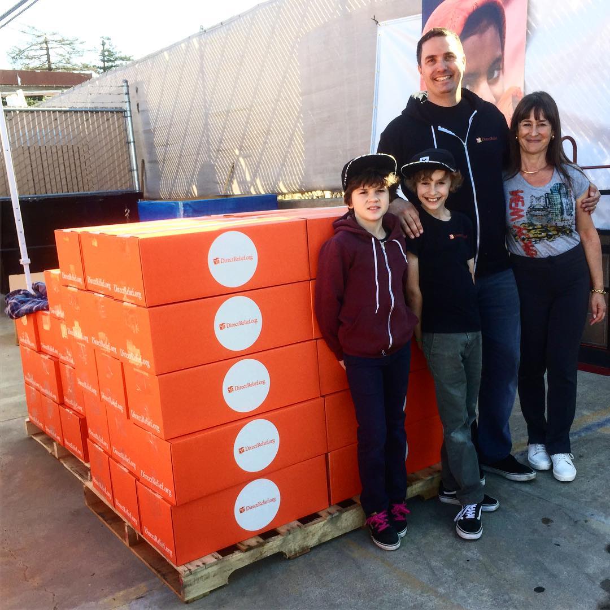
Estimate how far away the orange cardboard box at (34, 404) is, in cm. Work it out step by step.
Endpoints: (25, 383), (43, 430)
Physical size ≈ 37.1 cm
Size in the image = sqrt((43 - 25)^2 + (430 - 383)^2) = 50 px
Focal length ≈ 630 px
Depth = focal length * physical size / size in the image = 630 * 37.1 / 50 = 467.5 cm
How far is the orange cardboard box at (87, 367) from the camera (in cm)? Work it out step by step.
Endpoints: (72, 339), (98, 395)
Physical size ≈ 32.2 cm
Size in the image = sqrt((98 - 72)^2 + (395 - 339)^2) = 62 px
Depth = focal length * physical size / size in the image = 630 * 32.2 / 62 = 327.2 cm
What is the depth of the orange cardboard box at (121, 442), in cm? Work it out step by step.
Endpoints: (106, 404), (135, 472)
Physical size ≈ 35.0 cm
Size in the image = sqrt((135 - 106)^2 + (472 - 404)^2) = 74 px
Depth = focal length * physical size / size in the image = 630 * 35.0 / 74 = 298.0 cm
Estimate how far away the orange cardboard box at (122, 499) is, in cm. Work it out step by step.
Endpoints: (108, 458), (139, 532)
Physical size ≈ 38.5 cm
Size in the image = sqrt((139 - 108)^2 + (532 - 458)^2) = 80 px
Depth = focal length * physical size / size in the image = 630 * 38.5 / 80 = 303.2 cm
